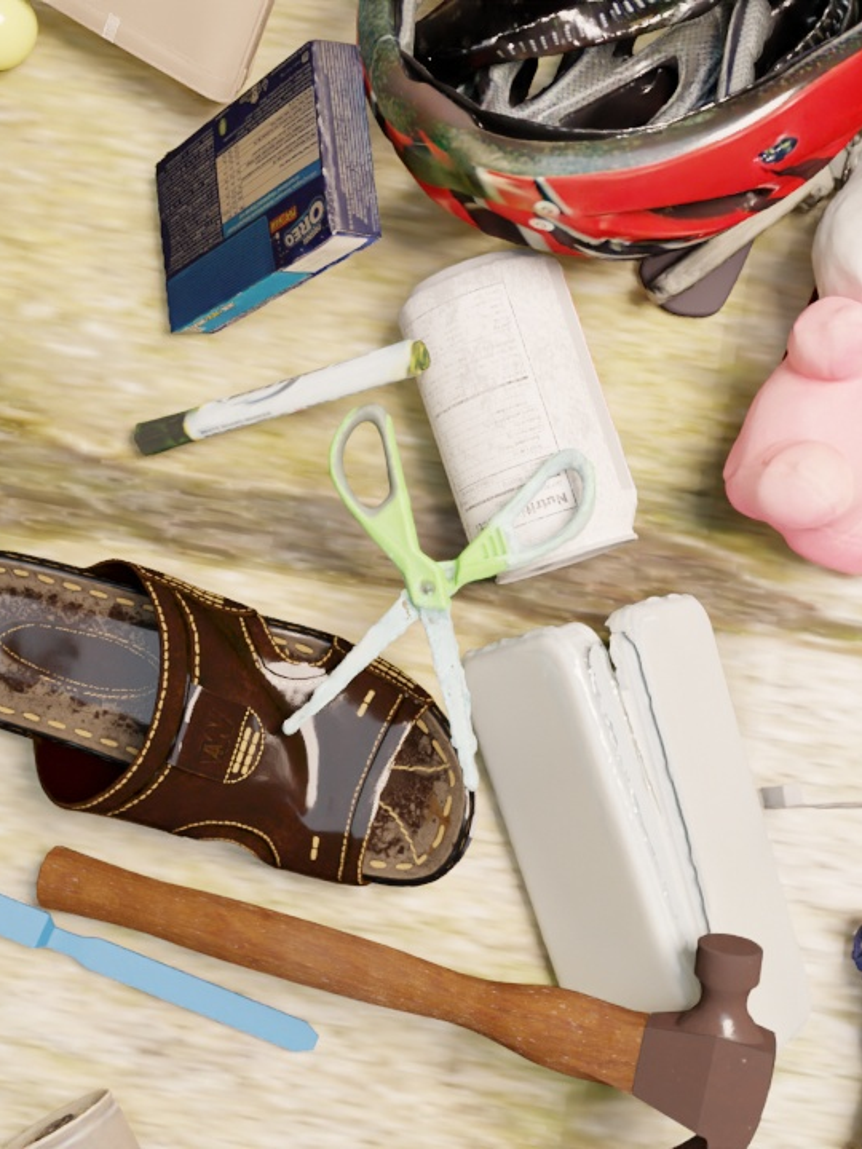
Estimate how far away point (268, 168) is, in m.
0.619
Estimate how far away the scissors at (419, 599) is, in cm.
61.2
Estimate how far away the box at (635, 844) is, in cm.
65.9
